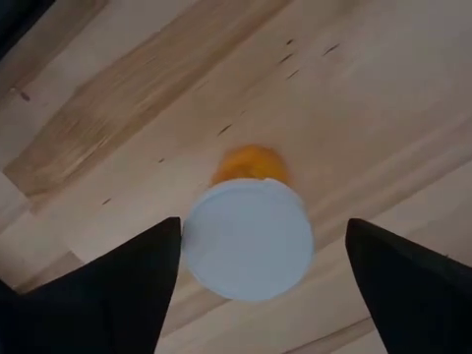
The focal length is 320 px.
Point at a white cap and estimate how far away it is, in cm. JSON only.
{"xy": [249, 237], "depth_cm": 10.1}
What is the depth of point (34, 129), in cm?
16.5
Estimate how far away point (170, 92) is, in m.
0.155
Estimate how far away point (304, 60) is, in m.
0.147
